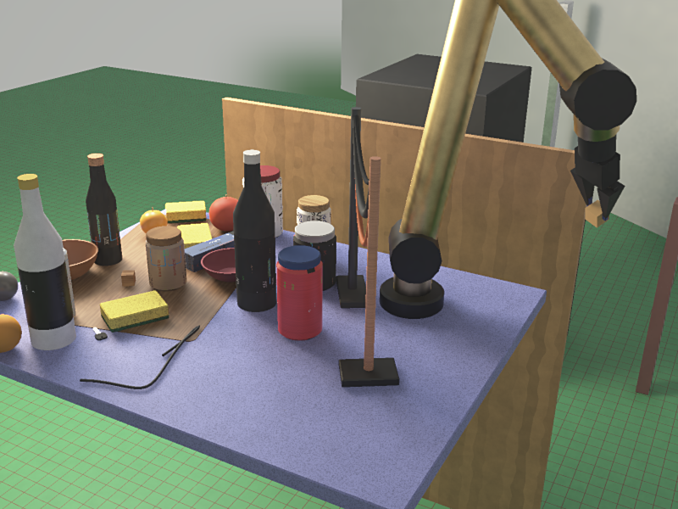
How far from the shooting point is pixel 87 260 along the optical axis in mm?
1575

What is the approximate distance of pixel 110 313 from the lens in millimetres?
1424

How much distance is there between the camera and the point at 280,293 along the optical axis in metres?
1.373

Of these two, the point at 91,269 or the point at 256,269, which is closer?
the point at 256,269

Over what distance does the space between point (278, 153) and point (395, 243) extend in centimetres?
72.5

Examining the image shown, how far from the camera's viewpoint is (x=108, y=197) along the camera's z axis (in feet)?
5.291

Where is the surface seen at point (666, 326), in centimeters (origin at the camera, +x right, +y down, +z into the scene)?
(131.8, 28.8, 319.1)

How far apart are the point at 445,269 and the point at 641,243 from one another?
8.502 ft

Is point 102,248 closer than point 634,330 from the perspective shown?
Yes

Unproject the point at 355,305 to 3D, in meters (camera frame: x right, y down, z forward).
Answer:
(0.031, 0.098, 1.510)

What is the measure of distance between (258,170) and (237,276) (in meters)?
0.208

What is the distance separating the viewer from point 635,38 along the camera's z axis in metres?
3.938

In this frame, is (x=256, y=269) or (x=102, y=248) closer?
(x=256, y=269)

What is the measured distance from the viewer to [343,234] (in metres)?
2.068

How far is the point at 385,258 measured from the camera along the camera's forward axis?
171.7 centimetres

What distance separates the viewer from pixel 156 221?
1777 millimetres

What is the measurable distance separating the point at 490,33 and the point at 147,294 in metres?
0.773
